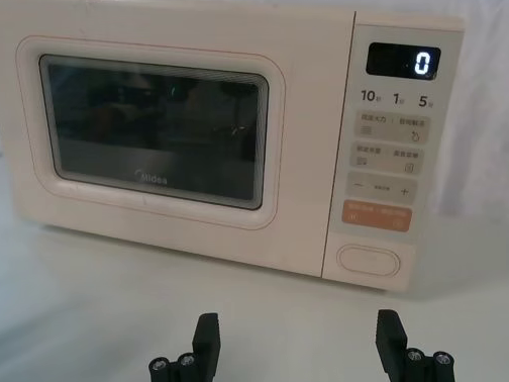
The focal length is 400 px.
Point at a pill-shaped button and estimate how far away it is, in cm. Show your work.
Location: (370, 259)
Edges: (337, 256), (400, 265)
Size in the image = √((400 - 337)² + (265 - 256)²) = 64 px
Actual size ≈ 5.7 cm
Depth = focal length × actual size / size in the image = 400 × 5.7 / 64 = 35.6 cm
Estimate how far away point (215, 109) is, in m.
0.349
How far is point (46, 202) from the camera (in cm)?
42.5
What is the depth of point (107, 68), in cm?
35.3
